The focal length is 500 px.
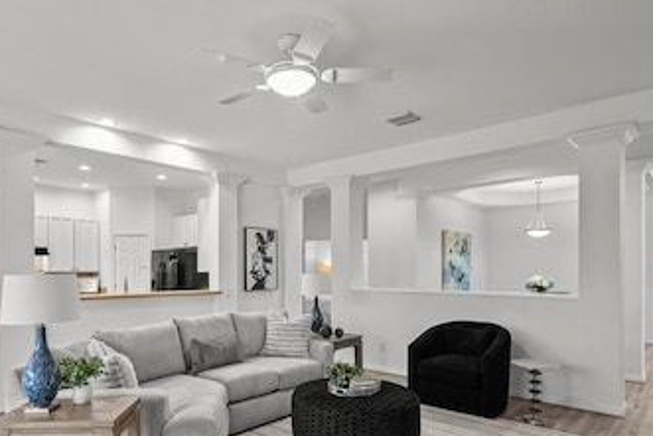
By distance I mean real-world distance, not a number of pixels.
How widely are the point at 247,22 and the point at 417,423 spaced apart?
2.77m

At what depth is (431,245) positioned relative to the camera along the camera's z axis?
900 centimetres

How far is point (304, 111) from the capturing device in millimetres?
4848

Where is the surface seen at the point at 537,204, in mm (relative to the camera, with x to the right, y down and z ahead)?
(4136, -210, 10250)

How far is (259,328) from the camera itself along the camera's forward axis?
188 inches

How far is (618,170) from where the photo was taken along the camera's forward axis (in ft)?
15.4

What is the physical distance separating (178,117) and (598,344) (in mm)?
4503

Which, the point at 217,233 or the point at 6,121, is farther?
the point at 217,233

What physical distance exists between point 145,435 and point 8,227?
275 cm

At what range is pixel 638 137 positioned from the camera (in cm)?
503

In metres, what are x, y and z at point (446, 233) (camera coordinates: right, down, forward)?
(2.22, 0.35, 9.55)

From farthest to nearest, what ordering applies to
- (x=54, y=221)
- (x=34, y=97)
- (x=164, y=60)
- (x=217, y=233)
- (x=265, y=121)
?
(x=54, y=221) > (x=217, y=233) > (x=265, y=121) > (x=34, y=97) > (x=164, y=60)

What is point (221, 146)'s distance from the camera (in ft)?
19.8

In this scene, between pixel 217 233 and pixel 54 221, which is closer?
pixel 217 233

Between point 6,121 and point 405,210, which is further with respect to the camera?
point 405,210

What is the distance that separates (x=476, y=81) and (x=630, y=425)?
3147 millimetres

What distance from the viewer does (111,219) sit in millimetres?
8470

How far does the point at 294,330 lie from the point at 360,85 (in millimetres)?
2314

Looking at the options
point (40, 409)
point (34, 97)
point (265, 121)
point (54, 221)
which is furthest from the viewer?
point (54, 221)

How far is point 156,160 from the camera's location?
18.8 feet

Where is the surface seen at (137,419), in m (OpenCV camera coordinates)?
(-1.05, 1.12, 2.59)

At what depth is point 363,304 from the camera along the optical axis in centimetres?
648

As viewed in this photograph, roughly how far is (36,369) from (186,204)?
6839 mm
